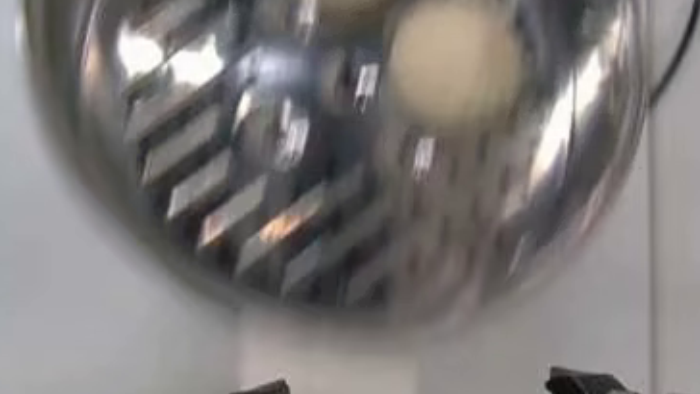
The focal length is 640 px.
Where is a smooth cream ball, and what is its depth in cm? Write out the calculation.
Position in the image: (456, 56)
Edge pixels: (389, 60), (522, 60)
Span in pixels = 522 - 389 = 133 px
True span ≈ 7.1 cm
Depth = focal length · true span / span in pixels = 640 · 7.1 / 133 = 34.2 cm
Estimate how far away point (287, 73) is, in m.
0.363
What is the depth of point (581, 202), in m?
0.335
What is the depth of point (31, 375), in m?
0.437
